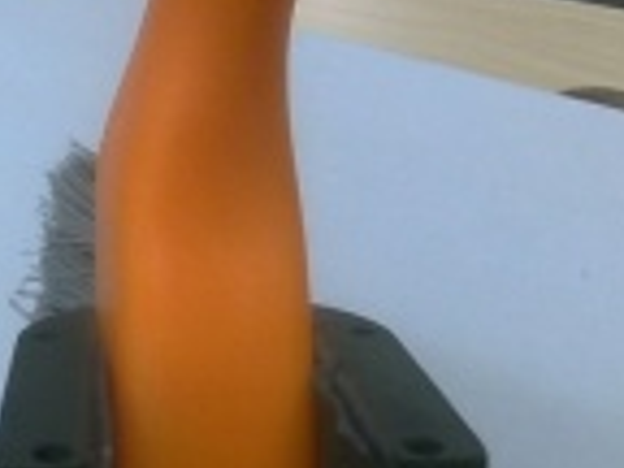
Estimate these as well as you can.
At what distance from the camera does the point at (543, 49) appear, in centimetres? 41.1 centimetres
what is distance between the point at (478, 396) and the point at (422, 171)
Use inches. 3.6 inches
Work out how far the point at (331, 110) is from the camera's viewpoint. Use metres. 0.343 metres
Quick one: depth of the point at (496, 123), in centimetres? 33.9 centimetres
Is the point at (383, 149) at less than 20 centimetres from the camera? no
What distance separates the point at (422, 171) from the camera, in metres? 0.319 metres
